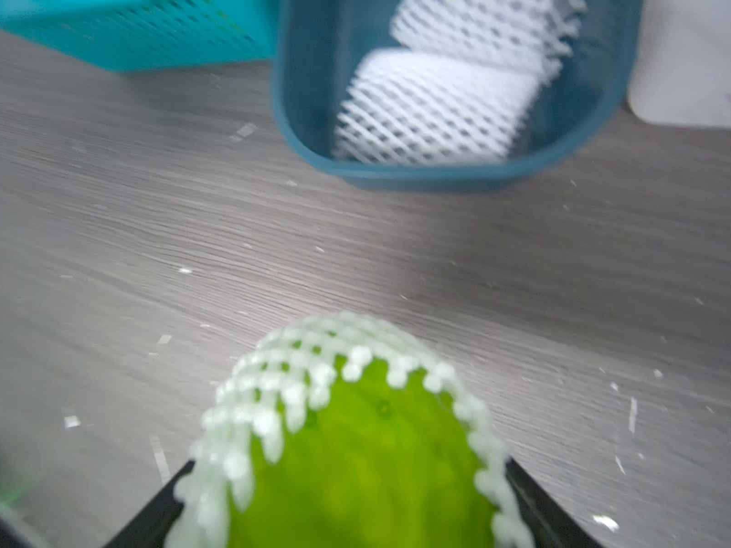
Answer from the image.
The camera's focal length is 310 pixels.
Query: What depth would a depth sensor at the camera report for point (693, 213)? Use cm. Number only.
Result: 17.1
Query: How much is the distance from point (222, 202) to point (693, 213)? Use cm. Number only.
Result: 30.4
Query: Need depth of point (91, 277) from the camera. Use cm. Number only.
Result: 28.5
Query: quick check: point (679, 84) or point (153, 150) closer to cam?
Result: point (679, 84)
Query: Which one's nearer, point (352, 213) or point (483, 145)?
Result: point (483, 145)
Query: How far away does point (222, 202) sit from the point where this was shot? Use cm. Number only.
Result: 25.1
